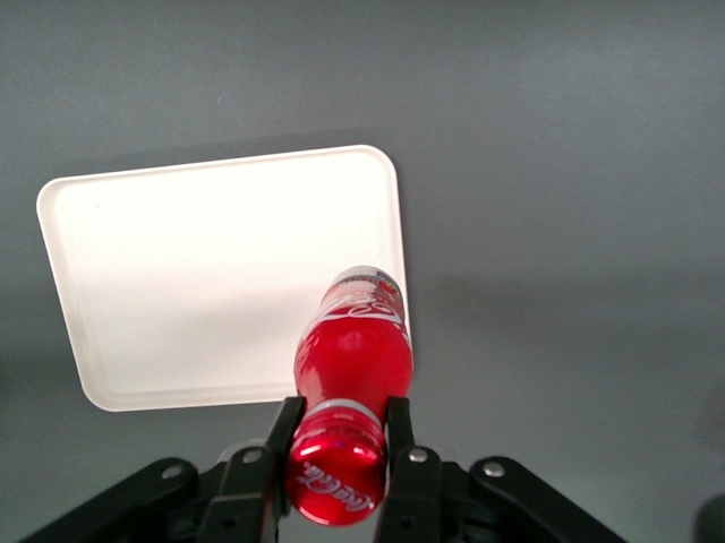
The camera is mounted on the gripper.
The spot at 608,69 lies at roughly 42 centimeters from the camera.
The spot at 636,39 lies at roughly 42 centimeters from the camera.
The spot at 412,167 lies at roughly 45 centimeters from the camera.
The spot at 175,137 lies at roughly 44 centimeters from the camera.
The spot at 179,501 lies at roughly 10 centimeters from the camera.
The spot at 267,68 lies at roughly 43 centimeters from the camera.
